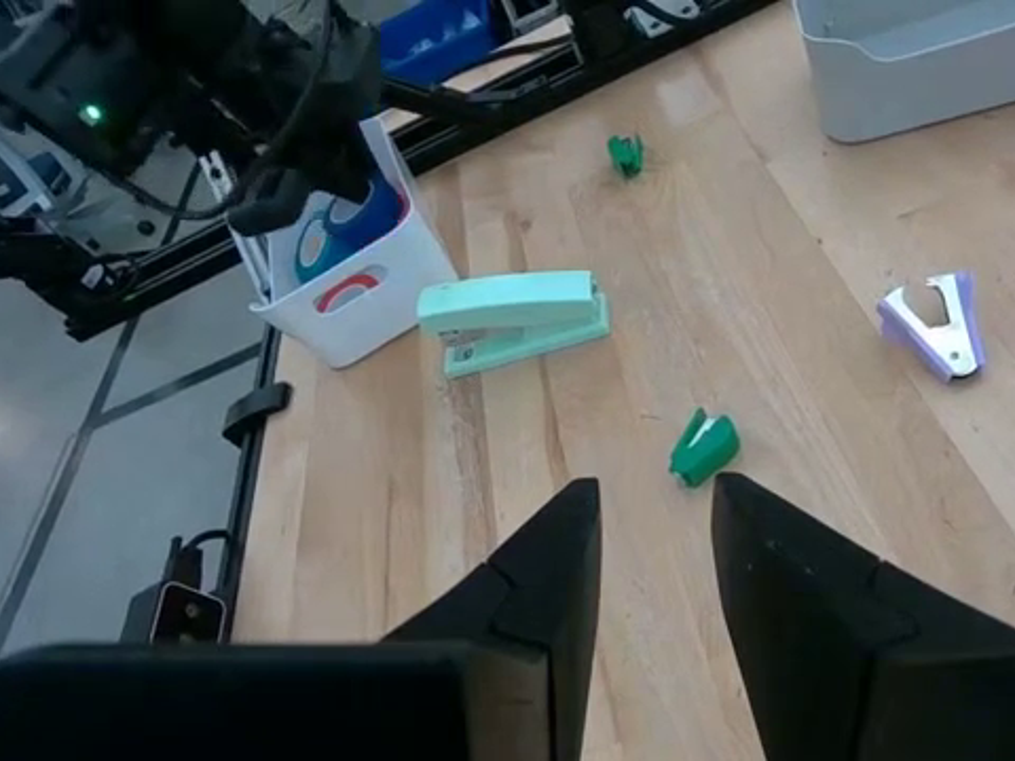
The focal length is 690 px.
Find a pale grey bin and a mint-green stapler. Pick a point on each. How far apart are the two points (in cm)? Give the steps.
Pale grey bin: pixel (918, 62), depth ≈ 40.5 cm
Mint-green stapler: pixel (506, 318), depth ≈ 42.9 cm
Difference across the image ≈ 29.0 cm
Depth difference = 42.9 - 40.5 = 2.4 cm
Distance = √(difference across the image² + depth difference²) = √(29.0² + 2.4²) = 29.1 cm
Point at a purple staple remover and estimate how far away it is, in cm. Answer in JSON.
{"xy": [948, 345], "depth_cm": 33.2}
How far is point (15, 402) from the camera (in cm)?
267.6
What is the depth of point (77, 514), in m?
2.08
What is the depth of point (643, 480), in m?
0.37
